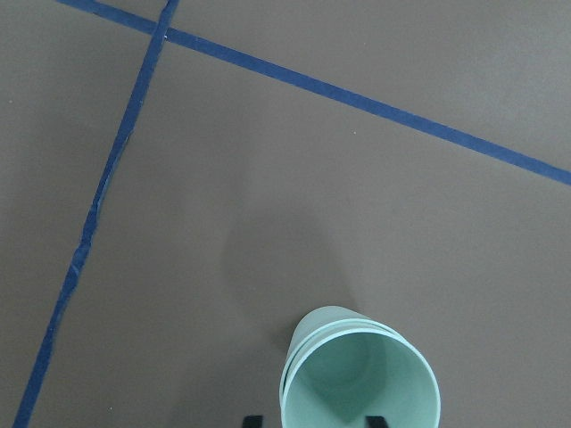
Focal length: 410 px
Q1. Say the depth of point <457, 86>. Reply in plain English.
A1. The camera is 303 mm from point <457, 86>.

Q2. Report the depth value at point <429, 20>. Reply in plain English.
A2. 302 mm.

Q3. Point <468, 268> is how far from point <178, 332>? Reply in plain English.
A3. It comes to 213 mm.

